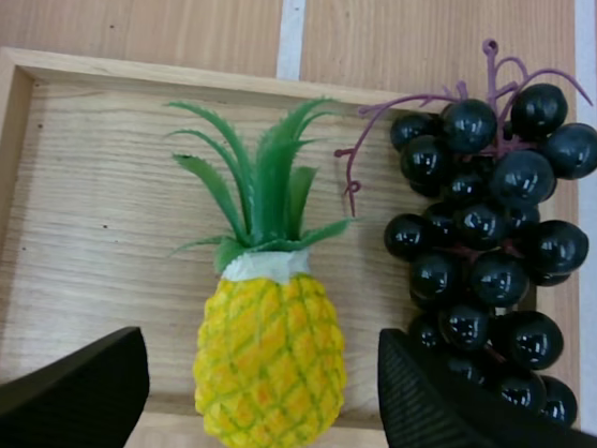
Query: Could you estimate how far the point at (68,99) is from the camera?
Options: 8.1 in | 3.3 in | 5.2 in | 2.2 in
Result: 8.1 in
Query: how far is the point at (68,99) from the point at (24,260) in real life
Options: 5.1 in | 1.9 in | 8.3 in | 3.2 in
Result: 3.2 in
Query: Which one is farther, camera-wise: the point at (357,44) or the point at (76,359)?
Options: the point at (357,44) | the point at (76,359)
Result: the point at (357,44)
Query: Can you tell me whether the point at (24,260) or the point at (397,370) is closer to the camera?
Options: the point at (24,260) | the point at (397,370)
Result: the point at (397,370)
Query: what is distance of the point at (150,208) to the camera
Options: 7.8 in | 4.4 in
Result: 7.8 in
